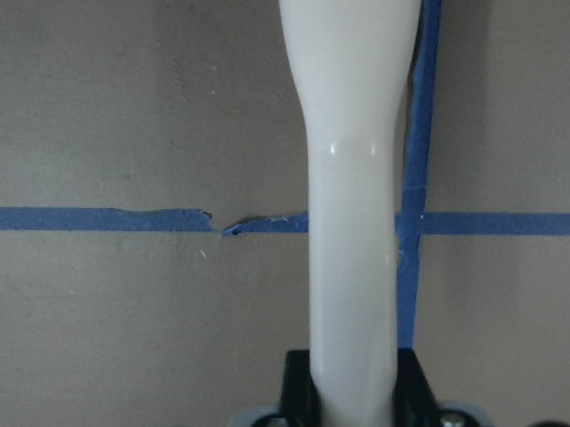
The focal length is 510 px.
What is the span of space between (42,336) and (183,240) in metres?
0.081

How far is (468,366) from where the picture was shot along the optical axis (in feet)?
0.767

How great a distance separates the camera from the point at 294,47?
14.1 centimetres

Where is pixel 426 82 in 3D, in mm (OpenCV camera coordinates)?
(54, -50, 191)

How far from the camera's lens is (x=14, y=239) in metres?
0.222

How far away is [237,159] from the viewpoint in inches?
8.09

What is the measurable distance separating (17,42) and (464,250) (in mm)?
194

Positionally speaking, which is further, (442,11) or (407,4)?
(442,11)

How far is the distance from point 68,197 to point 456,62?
6.43 inches

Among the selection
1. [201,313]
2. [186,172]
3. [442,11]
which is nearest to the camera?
[442,11]

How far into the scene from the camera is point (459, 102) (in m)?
0.193

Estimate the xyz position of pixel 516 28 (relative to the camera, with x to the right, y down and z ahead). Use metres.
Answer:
(0.086, -0.069, 0.183)

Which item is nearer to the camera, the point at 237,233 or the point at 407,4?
the point at 407,4

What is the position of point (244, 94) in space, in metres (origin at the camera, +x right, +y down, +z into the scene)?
(-0.016, -0.046, 0.197)

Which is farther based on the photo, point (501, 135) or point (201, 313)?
point (201, 313)

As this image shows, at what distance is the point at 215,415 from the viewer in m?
0.249

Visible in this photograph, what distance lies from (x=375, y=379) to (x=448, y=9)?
0.434 ft

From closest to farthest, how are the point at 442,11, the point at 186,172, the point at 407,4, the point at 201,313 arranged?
the point at 407,4, the point at 442,11, the point at 186,172, the point at 201,313

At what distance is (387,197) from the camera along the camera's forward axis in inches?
5.43

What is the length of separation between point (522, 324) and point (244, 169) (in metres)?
0.142

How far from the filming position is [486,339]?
229mm

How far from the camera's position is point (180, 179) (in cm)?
21.0
